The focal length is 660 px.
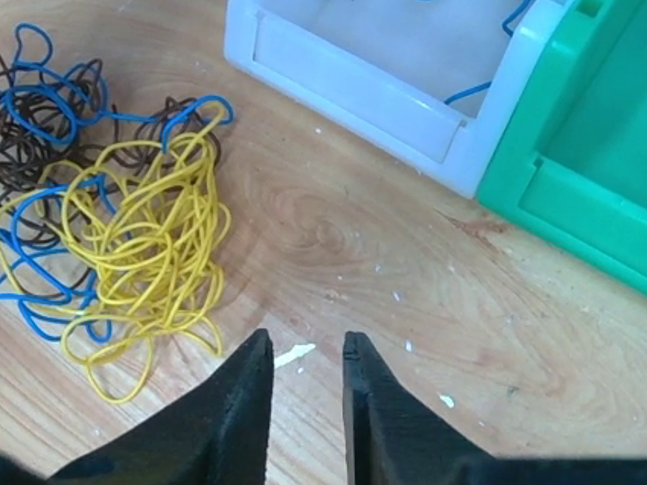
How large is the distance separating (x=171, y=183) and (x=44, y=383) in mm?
108

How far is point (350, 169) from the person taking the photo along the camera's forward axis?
0.286 m

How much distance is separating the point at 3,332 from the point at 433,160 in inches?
8.26

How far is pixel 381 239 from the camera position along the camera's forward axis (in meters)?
0.276

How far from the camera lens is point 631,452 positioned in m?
0.239

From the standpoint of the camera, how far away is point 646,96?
0.865ft

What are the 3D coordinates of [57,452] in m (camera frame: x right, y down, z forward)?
(-0.116, 0.092, 0.284)

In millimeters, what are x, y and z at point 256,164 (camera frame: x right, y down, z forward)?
(-30, -35, 295)

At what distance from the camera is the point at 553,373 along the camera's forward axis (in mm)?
251

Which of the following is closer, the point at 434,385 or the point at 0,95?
the point at 434,385

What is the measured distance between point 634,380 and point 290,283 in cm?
14.2

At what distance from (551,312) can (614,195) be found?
0.058 meters

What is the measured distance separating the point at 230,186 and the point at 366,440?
21.9cm

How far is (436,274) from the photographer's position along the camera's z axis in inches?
10.56

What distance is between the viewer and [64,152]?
304 mm

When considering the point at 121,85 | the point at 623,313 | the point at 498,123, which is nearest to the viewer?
the point at 498,123

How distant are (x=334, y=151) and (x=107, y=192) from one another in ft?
0.339

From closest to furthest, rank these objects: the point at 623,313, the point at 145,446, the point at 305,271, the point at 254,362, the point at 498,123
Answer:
the point at 145,446
the point at 254,362
the point at 498,123
the point at 623,313
the point at 305,271

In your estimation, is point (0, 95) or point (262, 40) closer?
point (262, 40)

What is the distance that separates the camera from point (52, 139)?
0.992 feet

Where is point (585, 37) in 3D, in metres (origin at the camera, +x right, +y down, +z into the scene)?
(0.078, -0.061, 0.195)

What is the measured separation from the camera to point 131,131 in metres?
0.312

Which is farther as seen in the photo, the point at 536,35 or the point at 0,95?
the point at 0,95
